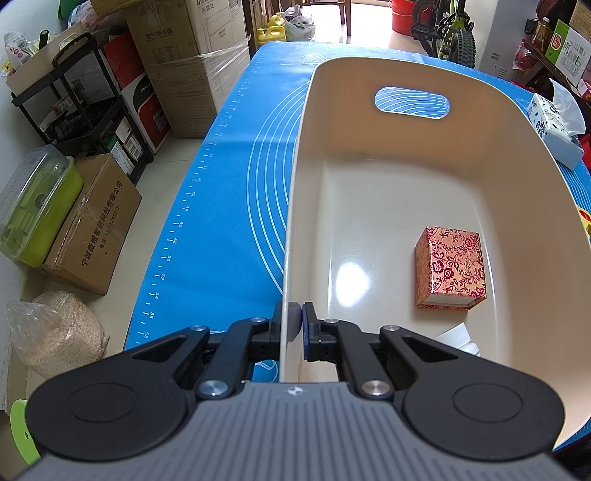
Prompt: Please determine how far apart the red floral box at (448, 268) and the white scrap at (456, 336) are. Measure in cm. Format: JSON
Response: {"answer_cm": 5.6}

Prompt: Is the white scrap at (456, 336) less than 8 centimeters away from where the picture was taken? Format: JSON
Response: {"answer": false}

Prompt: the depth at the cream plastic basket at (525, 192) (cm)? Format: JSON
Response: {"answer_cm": 17.9}

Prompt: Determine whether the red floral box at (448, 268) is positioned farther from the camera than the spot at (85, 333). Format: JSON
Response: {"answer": false}

